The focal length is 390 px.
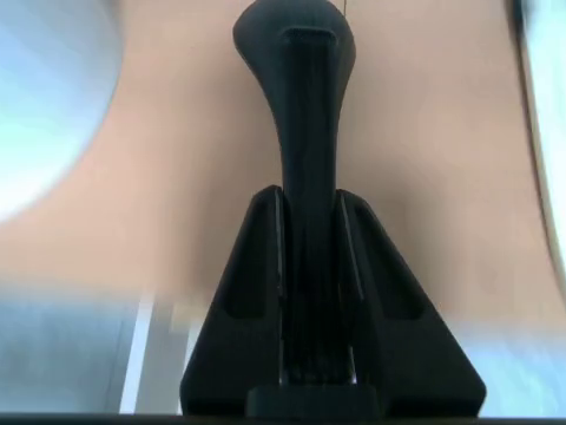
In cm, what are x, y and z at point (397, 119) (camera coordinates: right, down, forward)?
(6.1, -4.9, 20.5)

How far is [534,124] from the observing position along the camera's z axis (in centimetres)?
18.6

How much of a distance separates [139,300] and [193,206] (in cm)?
5.4

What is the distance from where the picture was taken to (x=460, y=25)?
22.1 cm

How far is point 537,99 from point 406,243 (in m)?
0.094

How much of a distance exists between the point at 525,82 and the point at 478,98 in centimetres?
2.6

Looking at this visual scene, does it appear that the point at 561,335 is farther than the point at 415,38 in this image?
No

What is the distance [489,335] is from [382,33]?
0.172 metres

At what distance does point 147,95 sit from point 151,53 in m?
0.031

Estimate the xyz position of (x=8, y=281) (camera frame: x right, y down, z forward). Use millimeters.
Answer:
(-146, 37, 203)

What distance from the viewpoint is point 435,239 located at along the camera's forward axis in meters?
0.182

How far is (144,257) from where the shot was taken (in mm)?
197

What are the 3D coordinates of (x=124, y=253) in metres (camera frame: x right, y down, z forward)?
(-0.082, 0.021, 0.199)

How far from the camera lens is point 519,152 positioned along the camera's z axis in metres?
0.191

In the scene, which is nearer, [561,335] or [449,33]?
[561,335]

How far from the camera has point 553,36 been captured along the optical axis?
0.637 ft

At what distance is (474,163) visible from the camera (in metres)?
0.192

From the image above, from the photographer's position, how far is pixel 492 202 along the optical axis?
0.605 feet

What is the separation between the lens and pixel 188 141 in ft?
0.713

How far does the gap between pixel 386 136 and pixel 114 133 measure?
153mm
